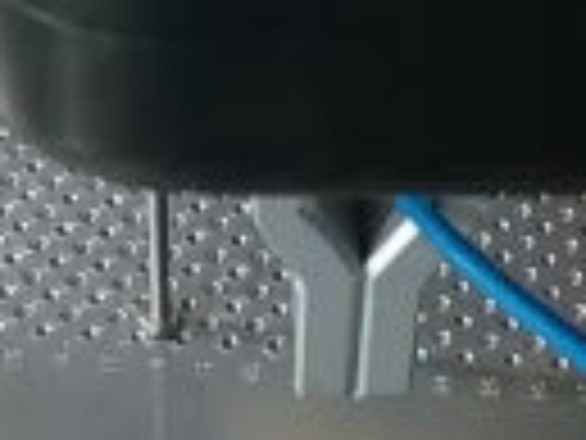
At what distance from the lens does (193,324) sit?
0.591m

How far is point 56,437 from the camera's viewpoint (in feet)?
1.788

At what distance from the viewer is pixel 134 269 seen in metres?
0.611

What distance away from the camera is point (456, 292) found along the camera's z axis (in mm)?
612

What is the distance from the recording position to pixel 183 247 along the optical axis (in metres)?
0.622

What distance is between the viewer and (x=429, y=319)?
600mm

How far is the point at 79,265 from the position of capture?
61.1 cm
